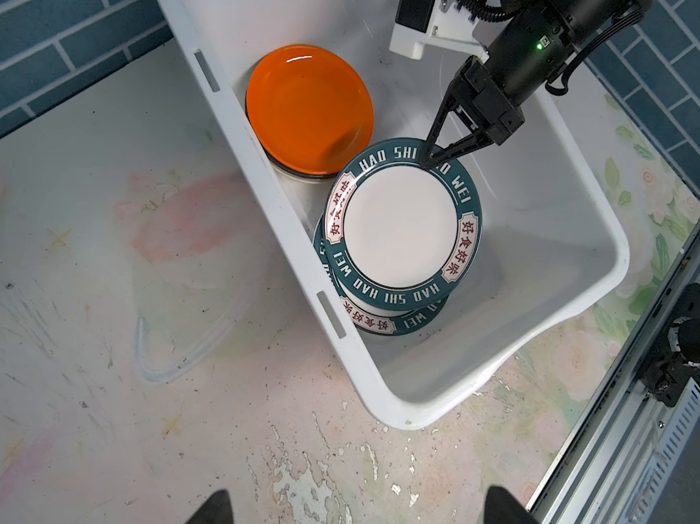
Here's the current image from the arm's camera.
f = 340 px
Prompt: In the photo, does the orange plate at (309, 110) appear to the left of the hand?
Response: Yes.

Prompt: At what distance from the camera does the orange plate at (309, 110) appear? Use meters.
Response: 0.422

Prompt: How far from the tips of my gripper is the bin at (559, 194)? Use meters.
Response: 0.401

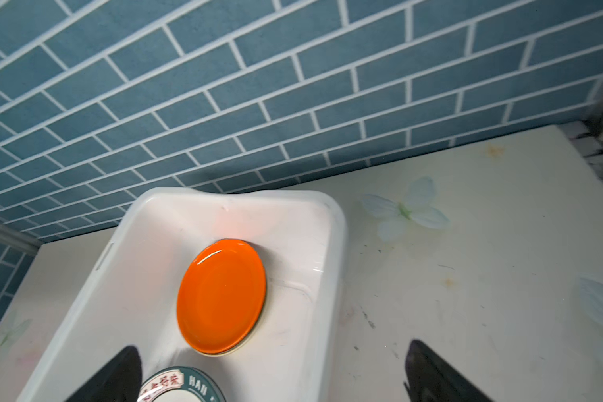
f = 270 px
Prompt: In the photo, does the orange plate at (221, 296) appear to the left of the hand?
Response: Yes.

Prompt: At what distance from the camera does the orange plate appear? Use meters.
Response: 0.397

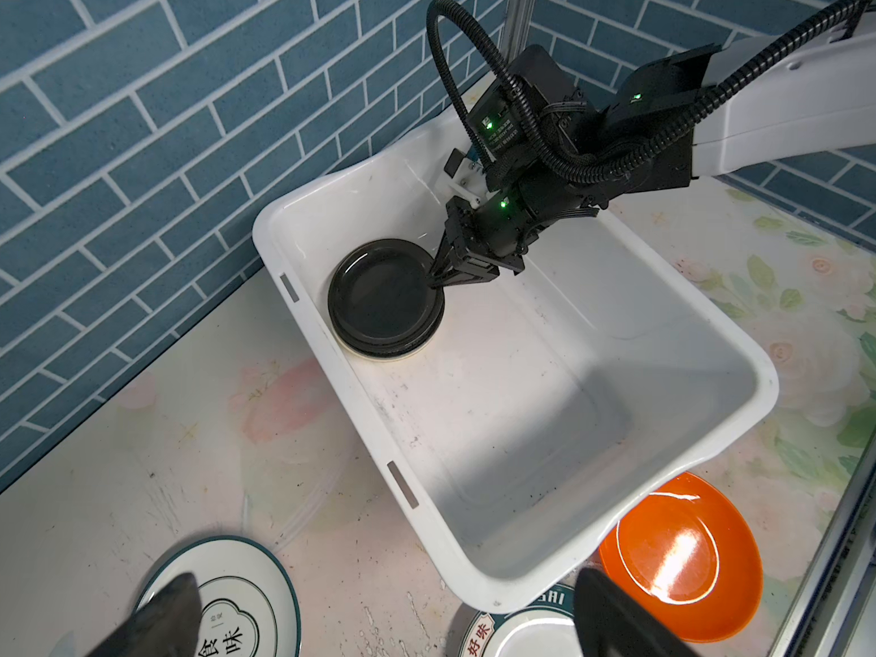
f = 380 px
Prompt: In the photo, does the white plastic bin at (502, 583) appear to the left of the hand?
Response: No.

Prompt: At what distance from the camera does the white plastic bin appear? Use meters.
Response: 0.266

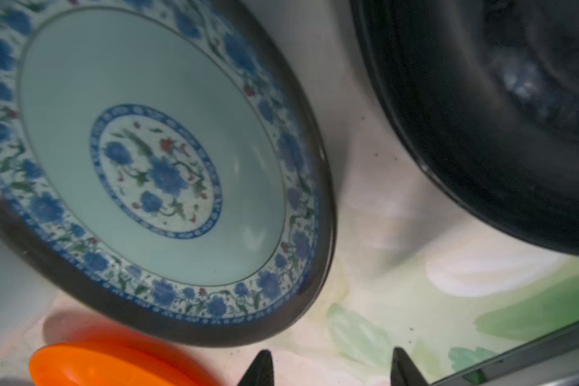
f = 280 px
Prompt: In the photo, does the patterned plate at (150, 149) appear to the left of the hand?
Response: Yes.

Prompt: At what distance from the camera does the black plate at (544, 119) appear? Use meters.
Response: 0.075

